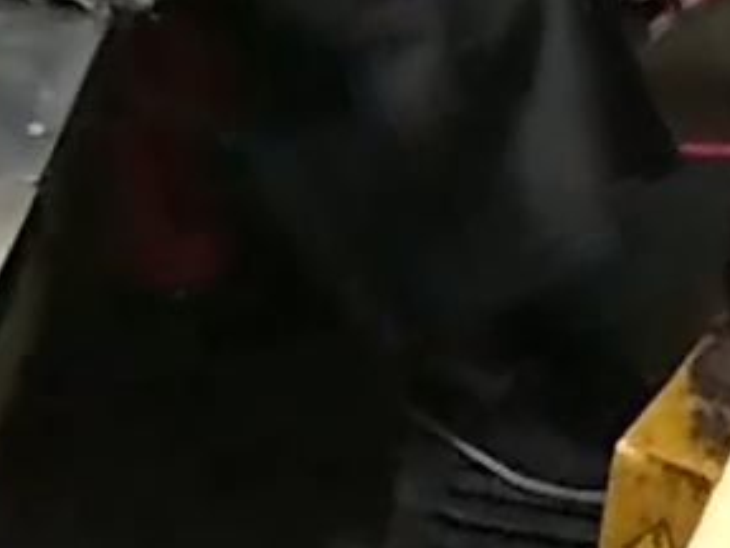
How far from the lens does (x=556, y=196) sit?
1521 mm

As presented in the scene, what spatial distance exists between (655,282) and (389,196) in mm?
406

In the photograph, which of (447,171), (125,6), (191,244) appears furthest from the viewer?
(447,171)

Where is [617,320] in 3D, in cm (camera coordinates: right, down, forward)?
(27.0, 5.1, 168.2)

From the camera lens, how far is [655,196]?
5.250 ft

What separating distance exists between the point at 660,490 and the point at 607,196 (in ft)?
1.233

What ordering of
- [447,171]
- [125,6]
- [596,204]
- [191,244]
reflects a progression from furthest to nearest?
1. [596,204]
2. [447,171]
3. [191,244]
4. [125,6]

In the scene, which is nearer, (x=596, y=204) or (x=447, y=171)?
(x=447, y=171)

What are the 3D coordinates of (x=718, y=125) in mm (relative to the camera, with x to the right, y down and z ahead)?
(348, -145, 1563)

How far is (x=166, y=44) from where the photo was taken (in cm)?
118.2

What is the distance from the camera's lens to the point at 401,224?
1435 mm

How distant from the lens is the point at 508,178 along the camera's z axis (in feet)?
4.827

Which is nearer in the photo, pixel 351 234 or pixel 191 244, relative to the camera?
pixel 191 244

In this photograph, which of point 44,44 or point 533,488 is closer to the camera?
point 44,44

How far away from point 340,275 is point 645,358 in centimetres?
45.0

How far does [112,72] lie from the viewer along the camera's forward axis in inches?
44.09

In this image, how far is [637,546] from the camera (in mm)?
1278

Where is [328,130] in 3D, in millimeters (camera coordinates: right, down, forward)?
(-31, -119, 1302)

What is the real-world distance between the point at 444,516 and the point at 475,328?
0.834 feet

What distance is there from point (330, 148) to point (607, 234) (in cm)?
39.4

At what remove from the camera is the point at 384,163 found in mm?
1351

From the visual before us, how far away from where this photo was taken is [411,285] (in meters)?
1.514

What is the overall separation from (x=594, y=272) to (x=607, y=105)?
0.723 ft
